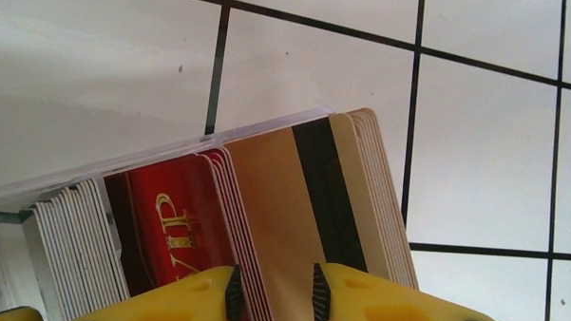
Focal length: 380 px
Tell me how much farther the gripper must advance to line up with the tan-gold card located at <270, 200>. 1.7 cm
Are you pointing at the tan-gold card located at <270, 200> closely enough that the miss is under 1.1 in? yes
